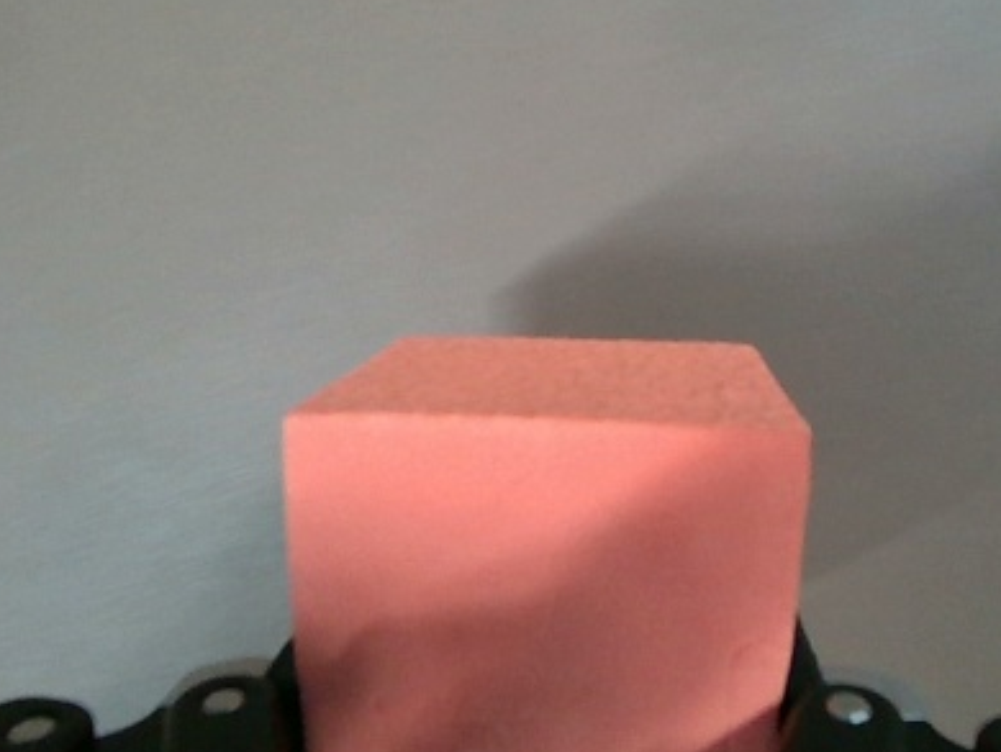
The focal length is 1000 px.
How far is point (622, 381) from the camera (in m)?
0.13
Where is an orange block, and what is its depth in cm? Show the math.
Pixel: (545, 527)
Opposite edges: (293, 605), (794, 605)
Span in pixels = 794 − 293 = 501 px
Real span ≈ 5.7 cm
Distance = focal length × real span ÷ span in pixels = 1000 × 5.7 ÷ 501 = 11.4 cm
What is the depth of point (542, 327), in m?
0.20
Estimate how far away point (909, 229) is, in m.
0.20
